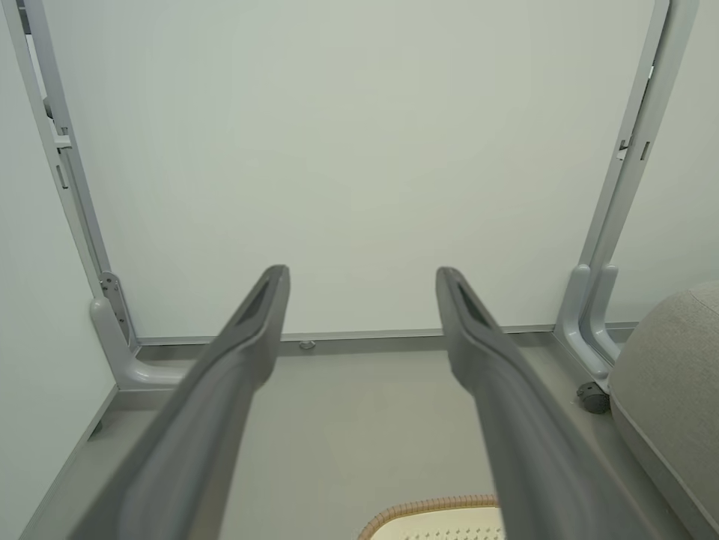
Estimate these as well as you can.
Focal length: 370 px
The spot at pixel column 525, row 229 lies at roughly 73.6cm from the camera.
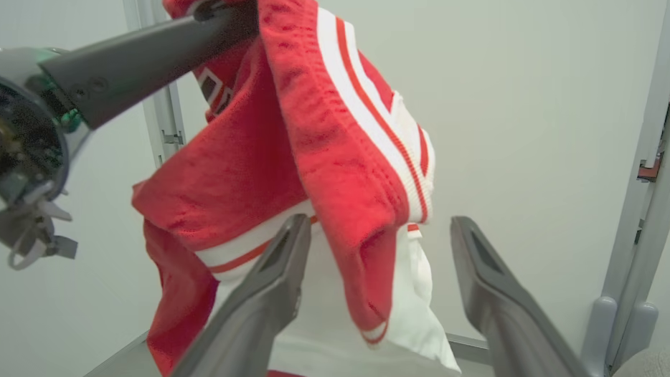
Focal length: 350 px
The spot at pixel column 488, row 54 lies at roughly 58.1cm from the camera.
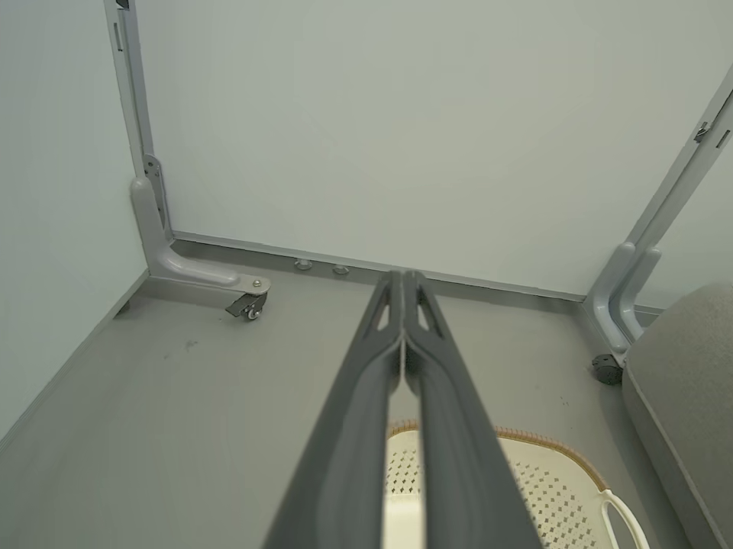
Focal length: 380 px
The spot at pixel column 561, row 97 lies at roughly 59.1cm from the camera.
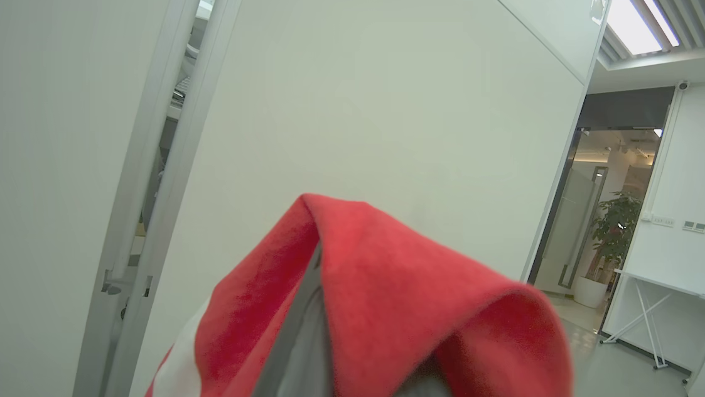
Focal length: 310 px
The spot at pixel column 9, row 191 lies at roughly 37.2cm from the camera.
